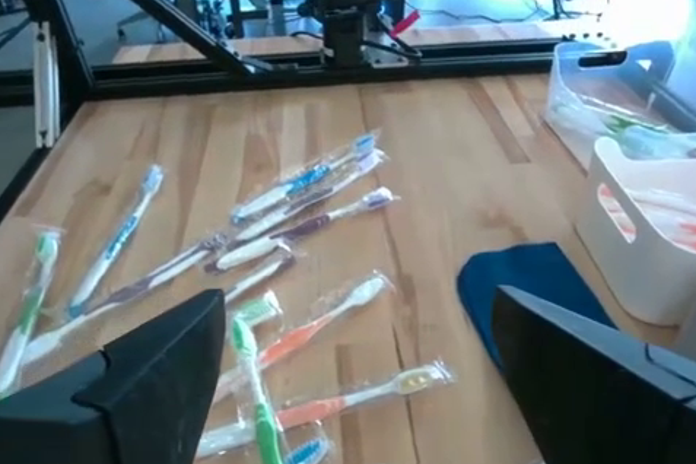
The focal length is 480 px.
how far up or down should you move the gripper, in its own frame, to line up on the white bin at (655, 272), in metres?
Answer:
In the gripper frame, the vertical correction needed to align with the white bin at (655, 272) is 0.080 m down.
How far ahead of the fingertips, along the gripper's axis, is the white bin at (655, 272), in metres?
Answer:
The approach depth from the fingertips to the white bin at (655, 272) is about 0.188 m.
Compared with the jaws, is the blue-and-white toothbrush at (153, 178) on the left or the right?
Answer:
To reach the blue-and-white toothbrush at (153, 178), the hand has to go left.
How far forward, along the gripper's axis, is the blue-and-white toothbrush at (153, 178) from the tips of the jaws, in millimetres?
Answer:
Along the gripper's pointing direction, the blue-and-white toothbrush at (153, 178) lies ahead of the fingertips by 376 mm.
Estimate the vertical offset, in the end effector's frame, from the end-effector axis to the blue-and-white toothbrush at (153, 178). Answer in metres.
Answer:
In the gripper frame, the vertical correction needed to align with the blue-and-white toothbrush at (153, 178) is 0.065 m down.
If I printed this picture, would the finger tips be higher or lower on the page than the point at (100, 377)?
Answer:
In the picture, the finger tips appear higher than the point at (100, 377).
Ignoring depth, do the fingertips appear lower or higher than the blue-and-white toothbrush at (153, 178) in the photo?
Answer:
The fingertips are lower in the photo.
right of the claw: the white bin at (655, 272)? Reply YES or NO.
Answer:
YES
